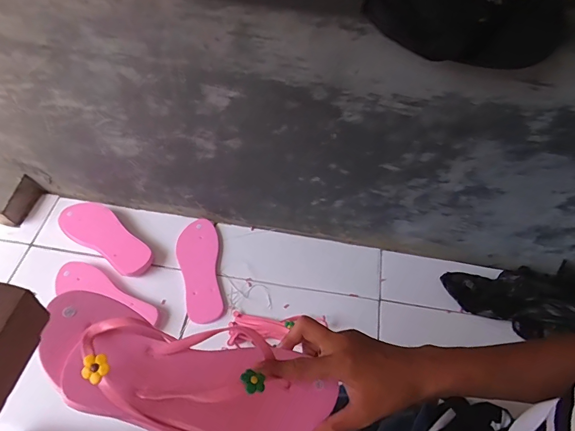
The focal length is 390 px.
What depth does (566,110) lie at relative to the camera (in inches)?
21.30

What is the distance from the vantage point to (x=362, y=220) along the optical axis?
32.64 inches

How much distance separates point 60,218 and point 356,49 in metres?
0.73

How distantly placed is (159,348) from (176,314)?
43.9cm

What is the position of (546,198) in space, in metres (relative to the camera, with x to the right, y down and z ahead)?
(0.452, -0.030, 0.677)

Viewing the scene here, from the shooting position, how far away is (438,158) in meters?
0.65

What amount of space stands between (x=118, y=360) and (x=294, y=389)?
166 millimetres

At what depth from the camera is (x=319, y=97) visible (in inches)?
23.27

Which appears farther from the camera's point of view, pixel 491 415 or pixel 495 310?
pixel 495 310

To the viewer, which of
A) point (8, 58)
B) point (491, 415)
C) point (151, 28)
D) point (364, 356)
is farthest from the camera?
point (8, 58)

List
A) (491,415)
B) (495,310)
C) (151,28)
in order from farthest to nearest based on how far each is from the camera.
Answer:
(495,310), (151,28), (491,415)

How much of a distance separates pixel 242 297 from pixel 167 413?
0.48m

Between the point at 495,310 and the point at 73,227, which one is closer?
the point at 495,310

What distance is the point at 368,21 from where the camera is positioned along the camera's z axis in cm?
49.0

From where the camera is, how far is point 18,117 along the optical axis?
2.450ft

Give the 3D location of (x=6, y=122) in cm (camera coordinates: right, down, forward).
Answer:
(-55.8, -18.4, 76.9)

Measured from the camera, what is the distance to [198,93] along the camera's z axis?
631 millimetres

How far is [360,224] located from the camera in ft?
2.77

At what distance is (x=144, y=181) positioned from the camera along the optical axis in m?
0.84

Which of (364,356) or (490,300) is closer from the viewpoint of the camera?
(364,356)

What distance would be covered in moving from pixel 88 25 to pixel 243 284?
21.22 inches

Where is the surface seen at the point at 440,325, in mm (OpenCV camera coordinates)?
(315, 227, 798)

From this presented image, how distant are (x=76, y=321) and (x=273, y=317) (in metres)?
0.46
